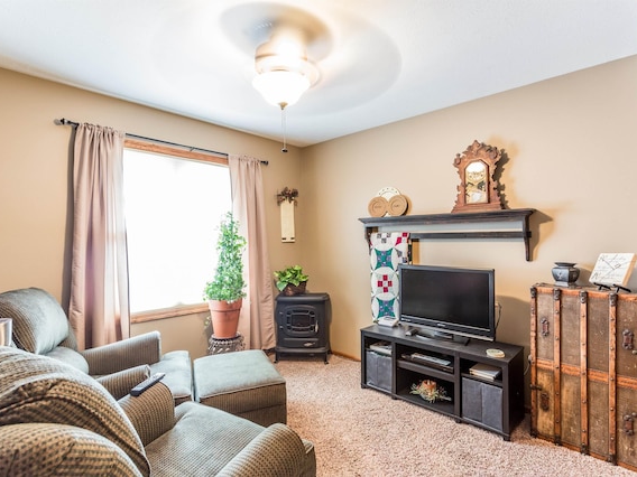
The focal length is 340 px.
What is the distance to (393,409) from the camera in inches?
107

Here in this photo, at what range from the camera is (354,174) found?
3.87 meters

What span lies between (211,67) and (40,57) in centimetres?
108

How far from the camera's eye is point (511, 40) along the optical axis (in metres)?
2.04

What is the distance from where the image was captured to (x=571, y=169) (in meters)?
2.45

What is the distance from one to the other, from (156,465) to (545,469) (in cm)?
215

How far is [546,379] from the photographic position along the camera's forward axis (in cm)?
226

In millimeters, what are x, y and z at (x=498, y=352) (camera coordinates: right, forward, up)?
(1308, 2414, -827)

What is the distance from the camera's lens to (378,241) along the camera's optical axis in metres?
3.52

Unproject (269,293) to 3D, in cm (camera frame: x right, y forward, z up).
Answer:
(-56, 390, -64)

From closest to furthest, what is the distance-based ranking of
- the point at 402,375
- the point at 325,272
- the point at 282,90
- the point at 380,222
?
the point at 282,90 → the point at 402,375 → the point at 380,222 → the point at 325,272

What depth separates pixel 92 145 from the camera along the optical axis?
274 centimetres

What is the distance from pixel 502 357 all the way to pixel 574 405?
1.57ft

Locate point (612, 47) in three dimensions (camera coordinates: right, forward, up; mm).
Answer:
(1870, 2097, 1212)

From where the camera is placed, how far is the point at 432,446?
2240 mm

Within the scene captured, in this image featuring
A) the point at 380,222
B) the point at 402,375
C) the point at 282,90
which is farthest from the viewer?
the point at 380,222

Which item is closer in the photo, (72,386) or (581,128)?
(72,386)

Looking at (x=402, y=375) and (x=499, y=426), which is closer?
(x=499, y=426)

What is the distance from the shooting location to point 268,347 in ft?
12.8

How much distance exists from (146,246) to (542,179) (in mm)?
3420

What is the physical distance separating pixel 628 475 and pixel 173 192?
3955 mm

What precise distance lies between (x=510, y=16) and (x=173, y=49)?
1.99 meters

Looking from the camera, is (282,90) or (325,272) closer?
(282,90)
